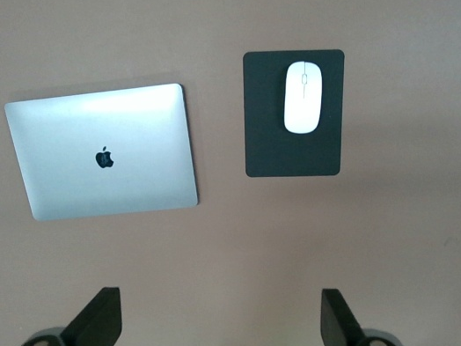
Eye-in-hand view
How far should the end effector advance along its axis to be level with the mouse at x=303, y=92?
39.4 cm
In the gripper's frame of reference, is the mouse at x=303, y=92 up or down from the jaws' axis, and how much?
up 16.4 cm
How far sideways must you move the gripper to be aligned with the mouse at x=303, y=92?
right 10.7 cm
